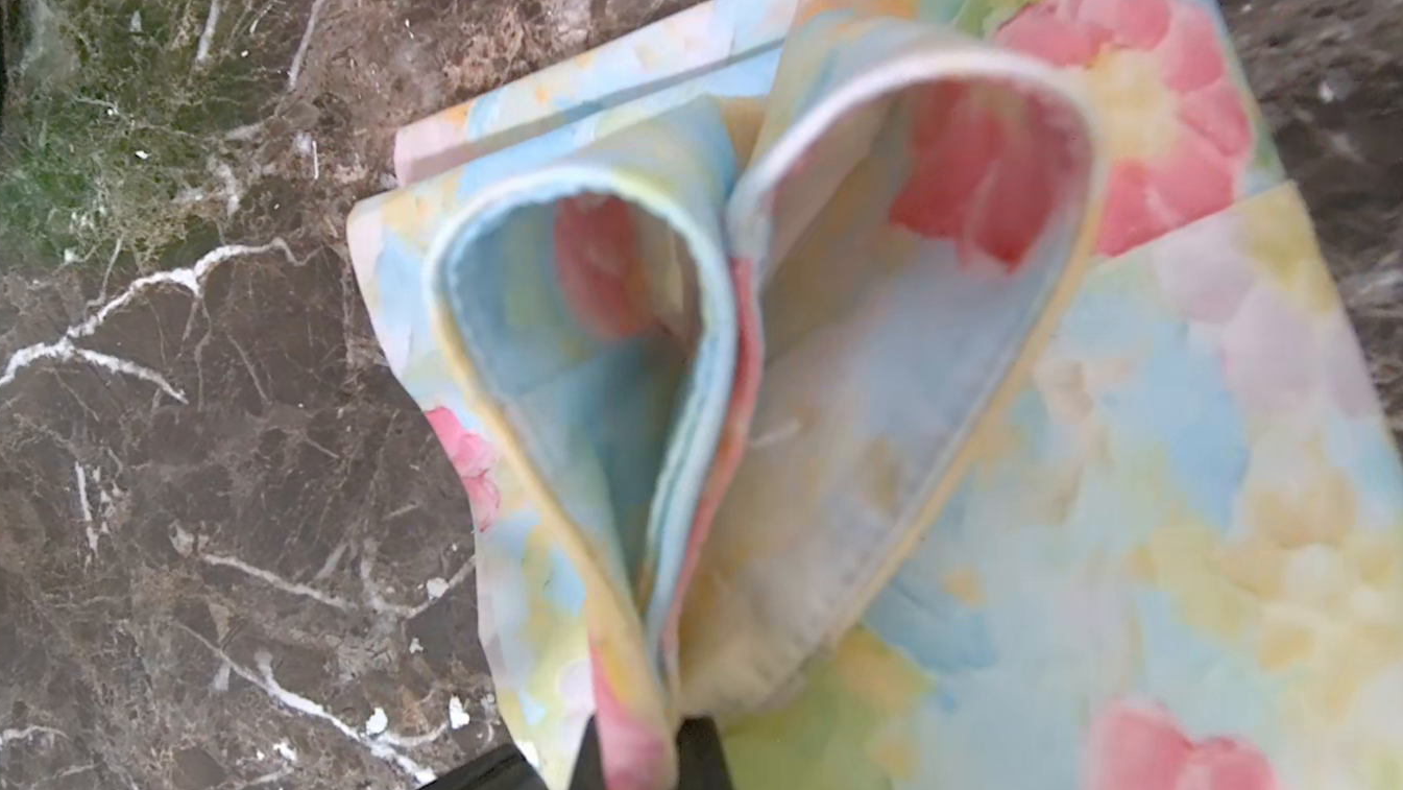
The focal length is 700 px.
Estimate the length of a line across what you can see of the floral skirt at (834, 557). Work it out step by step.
Physical size ≈ 22.3 cm
Endpoints: (493, 672), (1370, 378)
Apparent size = √((1370 − 493)² + (672 − 378)²) = 925 px
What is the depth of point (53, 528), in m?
0.337
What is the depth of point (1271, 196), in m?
0.134
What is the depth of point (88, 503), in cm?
32.4
